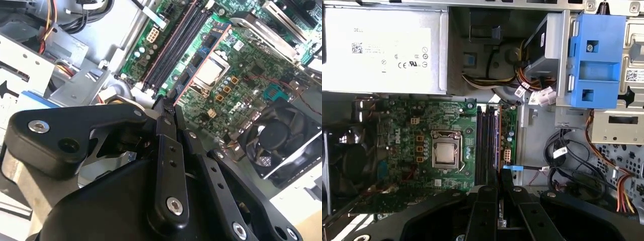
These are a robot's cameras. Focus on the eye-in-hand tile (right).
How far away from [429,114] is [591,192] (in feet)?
0.964

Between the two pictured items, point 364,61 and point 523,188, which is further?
point 364,61

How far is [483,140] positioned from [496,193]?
222mm

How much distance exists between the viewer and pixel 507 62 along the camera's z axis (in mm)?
337

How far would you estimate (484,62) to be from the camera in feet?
1.102

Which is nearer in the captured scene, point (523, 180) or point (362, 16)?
point (362, 16)

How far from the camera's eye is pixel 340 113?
250 mm

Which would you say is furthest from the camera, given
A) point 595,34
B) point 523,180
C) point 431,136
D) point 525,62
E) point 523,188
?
point 523,180

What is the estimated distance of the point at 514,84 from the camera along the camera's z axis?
327 mm

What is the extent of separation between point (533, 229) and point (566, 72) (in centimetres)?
15.4

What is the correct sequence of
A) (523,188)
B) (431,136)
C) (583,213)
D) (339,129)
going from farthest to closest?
1. (431,136)
2. (339,129)
3. (523,188)
4. (583,213)

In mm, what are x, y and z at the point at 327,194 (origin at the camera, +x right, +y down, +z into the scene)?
(-162, 75, 205)

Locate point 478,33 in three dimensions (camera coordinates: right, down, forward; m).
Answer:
(-0.005, -0.086, 0.191)

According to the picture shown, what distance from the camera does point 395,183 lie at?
1.155ft

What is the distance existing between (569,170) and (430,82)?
292mm

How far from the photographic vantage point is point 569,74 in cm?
18.5

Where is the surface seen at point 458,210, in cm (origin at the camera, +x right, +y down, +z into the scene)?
(-1.3, 4.6, 10.4)

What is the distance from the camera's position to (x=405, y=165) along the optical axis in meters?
0.348

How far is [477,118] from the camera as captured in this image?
0.331 meters

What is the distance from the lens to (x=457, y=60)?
268 mm

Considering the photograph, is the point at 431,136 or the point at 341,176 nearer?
the point at 341,176

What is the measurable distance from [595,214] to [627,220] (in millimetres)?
12

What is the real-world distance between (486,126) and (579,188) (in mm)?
187
